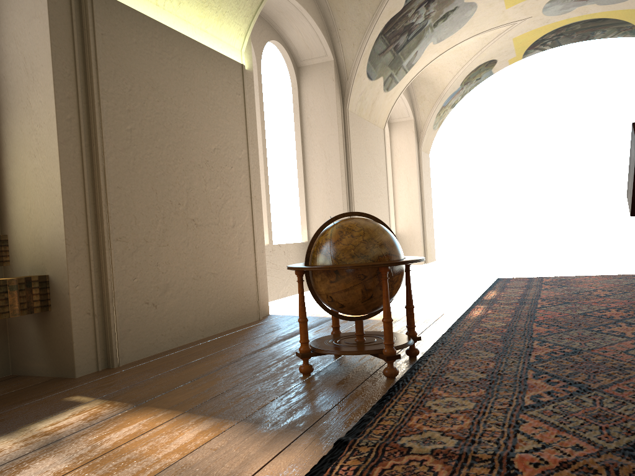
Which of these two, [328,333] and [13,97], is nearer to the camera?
[13,97]

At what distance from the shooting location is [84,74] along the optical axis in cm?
570

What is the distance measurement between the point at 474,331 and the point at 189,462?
4.07 metres

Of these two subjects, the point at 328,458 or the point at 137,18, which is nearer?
the point at 328,458

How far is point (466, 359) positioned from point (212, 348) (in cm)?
300

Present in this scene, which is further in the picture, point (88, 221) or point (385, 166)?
point (385, 166)

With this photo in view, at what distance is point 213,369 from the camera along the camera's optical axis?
5403 mm

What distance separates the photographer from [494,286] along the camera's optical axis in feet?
35.7

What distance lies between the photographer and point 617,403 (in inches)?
140

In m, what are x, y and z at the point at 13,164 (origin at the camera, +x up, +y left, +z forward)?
(0.86, 3.09, 5.60)

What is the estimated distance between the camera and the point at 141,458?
3233 millimetres

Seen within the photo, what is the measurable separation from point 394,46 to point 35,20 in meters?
9.72

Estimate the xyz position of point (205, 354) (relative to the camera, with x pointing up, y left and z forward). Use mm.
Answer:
(-1181, 1248, 6131)

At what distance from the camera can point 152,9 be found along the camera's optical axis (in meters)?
6.63

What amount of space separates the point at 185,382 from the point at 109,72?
3400 millimetres

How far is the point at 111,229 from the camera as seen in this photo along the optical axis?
19.0ft

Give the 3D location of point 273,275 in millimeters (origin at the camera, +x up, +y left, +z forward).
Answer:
(-541, 905, 11217)

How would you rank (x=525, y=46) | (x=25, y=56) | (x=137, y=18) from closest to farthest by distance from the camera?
(x=25, y=56) < (x=137, y=18) < (x=525, y=46)

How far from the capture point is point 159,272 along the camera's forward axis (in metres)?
6.49

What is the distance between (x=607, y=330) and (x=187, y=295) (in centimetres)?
489

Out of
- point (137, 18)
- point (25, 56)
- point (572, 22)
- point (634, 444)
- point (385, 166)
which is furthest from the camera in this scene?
point (572, 22)

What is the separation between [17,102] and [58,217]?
1.27 metres

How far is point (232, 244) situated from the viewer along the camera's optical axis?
8.01m
